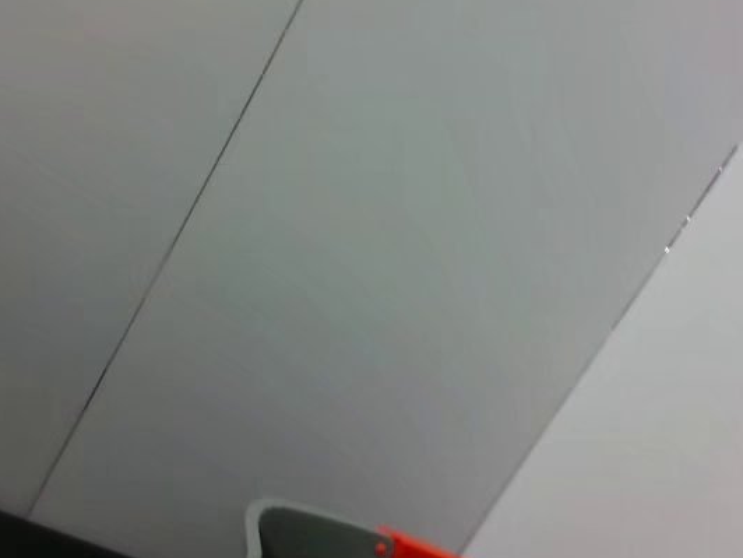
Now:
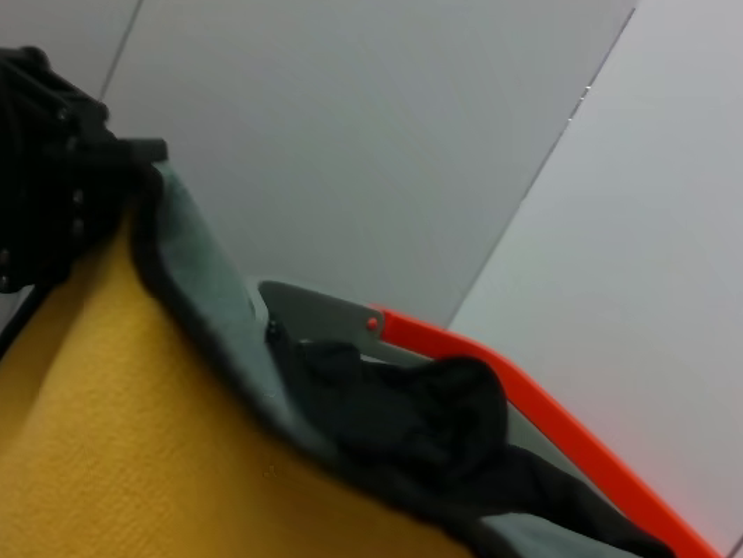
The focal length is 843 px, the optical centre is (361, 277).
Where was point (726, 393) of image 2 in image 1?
out of view
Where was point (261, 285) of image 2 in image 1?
[262, 515]
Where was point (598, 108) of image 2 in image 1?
[640, 327]
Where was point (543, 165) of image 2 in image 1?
[584, 375]
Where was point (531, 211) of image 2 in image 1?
[568, 422]
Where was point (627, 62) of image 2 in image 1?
[671, 285]
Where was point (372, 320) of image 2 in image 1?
[380, 546]
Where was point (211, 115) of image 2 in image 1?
[250, 313]
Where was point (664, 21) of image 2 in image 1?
[709, 251]
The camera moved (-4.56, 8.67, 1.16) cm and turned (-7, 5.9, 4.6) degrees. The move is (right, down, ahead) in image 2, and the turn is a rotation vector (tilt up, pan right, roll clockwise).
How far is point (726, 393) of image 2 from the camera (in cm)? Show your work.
In image 1: out of view, so can't triangulate
Depth by eye ≈ 56.8 cm
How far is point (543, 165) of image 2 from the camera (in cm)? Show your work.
In image 1: (584, 375)
Lens distortion: small
Without the rotation = (584, 375) rotated by (7, -5.9, -4.6) degrees = (495, 256)
Shift in y = 256 − 165 = 91 px
Pixels from centre = 256 − 277 = -21 px
Depth = (focal length × move down − pixels from centre × move ahead) / shift = (843 × 8.67 − (-21) × 1.16) / 91 = (7308.81 − (-24.36)) / 91 = 7333.17 / 91 = 80.6 cm
